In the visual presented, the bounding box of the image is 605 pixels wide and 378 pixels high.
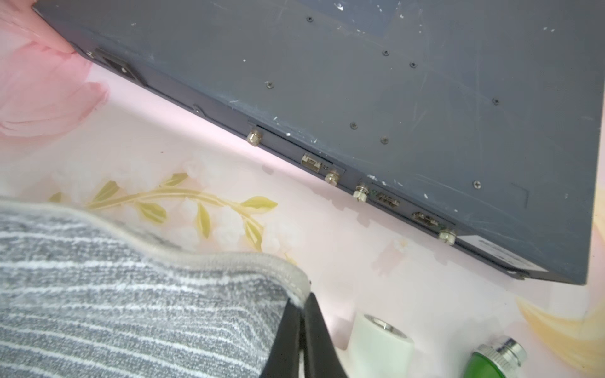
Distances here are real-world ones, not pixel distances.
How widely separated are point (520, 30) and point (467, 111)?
101mm

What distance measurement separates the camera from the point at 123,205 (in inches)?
6.98

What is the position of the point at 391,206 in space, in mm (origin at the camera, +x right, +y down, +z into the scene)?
(71, 15, 164)

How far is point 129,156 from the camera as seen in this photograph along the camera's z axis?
0.617 feet

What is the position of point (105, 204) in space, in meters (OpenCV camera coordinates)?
(-0.163, 0.015, 0.177)

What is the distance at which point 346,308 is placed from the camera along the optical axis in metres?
0.165

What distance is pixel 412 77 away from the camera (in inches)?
6.62

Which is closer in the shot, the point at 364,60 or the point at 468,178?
the point at 468,178

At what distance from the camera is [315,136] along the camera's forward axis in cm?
15.1

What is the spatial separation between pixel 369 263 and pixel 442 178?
81 millimetres

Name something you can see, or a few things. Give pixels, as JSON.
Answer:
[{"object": "dishcloth", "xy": [130, 311]}]

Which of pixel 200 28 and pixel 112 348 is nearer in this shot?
pixel 112 348

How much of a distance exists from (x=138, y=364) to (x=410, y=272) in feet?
0.675

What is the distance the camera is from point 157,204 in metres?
0.179

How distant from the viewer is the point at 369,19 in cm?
18.2

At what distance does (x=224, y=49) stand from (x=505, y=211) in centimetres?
23.1

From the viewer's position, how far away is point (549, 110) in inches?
6.51
